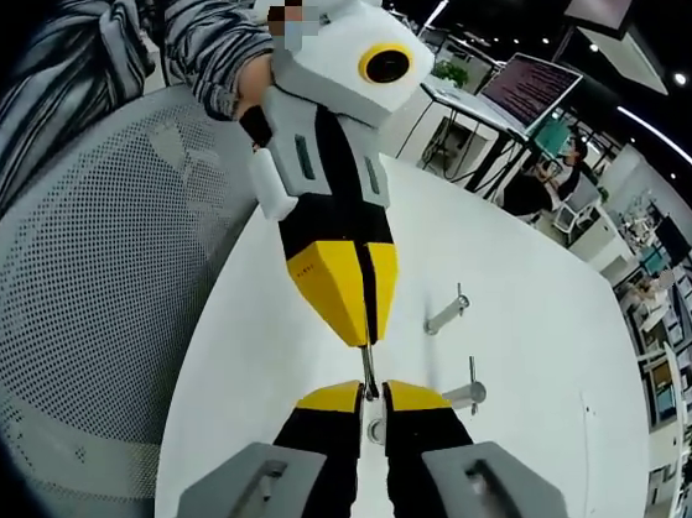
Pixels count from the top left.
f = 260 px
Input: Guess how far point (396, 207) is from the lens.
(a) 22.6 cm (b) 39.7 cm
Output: (b)
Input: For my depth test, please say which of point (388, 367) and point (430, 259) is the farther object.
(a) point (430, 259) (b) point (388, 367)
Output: (a)
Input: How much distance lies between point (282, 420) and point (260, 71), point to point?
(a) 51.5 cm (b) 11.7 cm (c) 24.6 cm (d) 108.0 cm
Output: (c)
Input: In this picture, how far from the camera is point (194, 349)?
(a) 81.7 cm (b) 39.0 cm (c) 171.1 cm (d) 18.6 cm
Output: (d)
